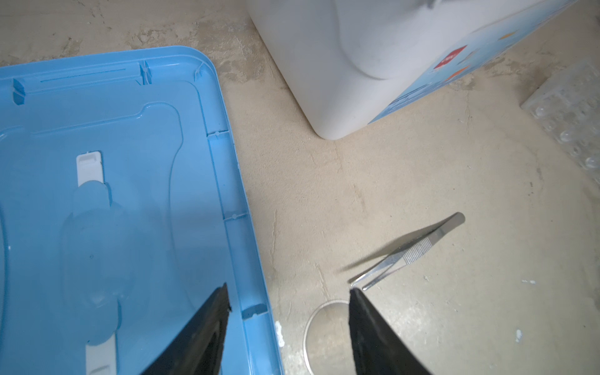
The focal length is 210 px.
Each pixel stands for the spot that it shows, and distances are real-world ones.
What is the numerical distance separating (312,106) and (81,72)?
0.220 metres

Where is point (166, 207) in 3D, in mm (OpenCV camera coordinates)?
(-104, 21, 180)

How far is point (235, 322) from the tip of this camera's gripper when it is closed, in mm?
96

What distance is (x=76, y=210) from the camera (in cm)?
17.1

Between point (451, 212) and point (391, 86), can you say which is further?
point (451, 212)

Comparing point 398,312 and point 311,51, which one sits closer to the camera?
point 311,51

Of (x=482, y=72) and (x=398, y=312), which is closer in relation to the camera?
(x=398, y=312)

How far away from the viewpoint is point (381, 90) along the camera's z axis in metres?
0.131

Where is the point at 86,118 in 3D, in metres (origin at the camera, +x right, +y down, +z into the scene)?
(-0.184, -0.053, 0.191)

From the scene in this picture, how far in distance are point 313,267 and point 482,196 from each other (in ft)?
0.651

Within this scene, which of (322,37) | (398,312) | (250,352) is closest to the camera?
(322,37)

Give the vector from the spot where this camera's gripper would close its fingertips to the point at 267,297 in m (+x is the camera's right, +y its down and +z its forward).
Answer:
(-0.016, 0.035, 0.071)

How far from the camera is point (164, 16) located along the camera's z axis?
0.236 m

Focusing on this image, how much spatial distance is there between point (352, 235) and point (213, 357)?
0.157 meters

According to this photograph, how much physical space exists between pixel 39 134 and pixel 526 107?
1.718 feet

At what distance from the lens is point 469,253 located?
0.208 meters

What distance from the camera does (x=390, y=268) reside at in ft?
0.639

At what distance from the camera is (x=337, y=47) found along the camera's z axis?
0.121 meters

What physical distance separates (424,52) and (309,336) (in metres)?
0.198

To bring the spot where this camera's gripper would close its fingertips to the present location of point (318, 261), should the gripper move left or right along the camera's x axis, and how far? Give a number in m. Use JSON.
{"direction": "right", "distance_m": 0.028}

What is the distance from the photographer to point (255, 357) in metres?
0.161

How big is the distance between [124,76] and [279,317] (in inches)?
10.04

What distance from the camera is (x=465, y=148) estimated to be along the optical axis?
238mm

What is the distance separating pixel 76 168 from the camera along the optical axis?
17.9cm

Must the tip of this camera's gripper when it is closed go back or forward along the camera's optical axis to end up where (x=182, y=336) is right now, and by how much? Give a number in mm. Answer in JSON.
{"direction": "back", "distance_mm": 28}

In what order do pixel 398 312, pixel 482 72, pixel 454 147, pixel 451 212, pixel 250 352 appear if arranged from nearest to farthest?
1. pixel 250 352
2. pixel 398 312
3. pixel 451 212
4. pixel 454 147
5. pixel 482 72

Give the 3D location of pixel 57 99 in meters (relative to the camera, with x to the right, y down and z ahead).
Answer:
(-0.212, -0.070, 0.192)
